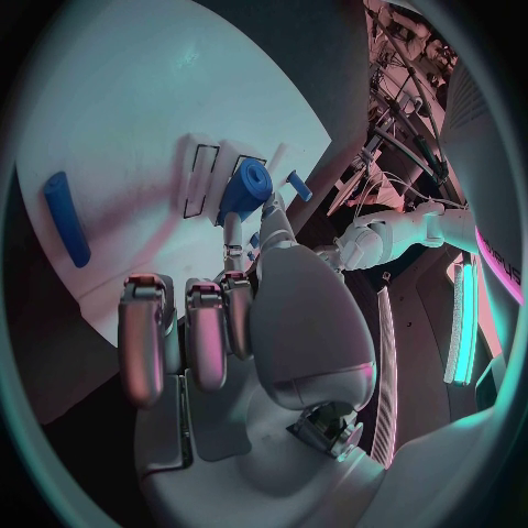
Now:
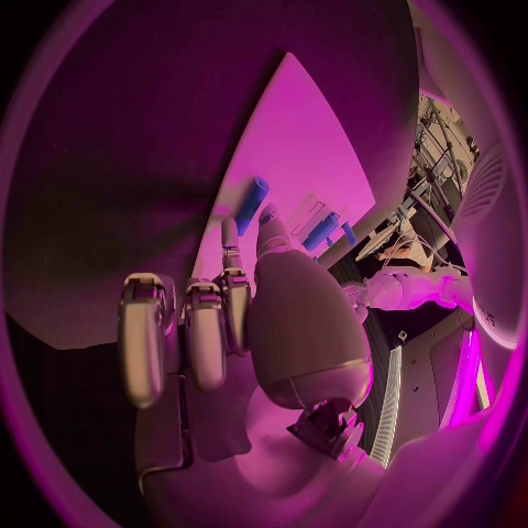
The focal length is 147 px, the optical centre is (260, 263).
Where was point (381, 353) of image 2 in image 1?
[368, 298]
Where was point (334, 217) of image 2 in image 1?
[253, 168]
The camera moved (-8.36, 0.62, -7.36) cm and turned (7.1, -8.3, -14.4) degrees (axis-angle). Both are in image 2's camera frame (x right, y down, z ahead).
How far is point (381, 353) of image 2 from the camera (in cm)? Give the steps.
In image 1: (368, 298)
Lens distortion: too large to triangulate
Depth ≈ 178.0 cm
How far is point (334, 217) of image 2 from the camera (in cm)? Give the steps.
In image 1: (253, 168)
Lens distortion: too large to triangulate
Depth ≈ 19.6 cm
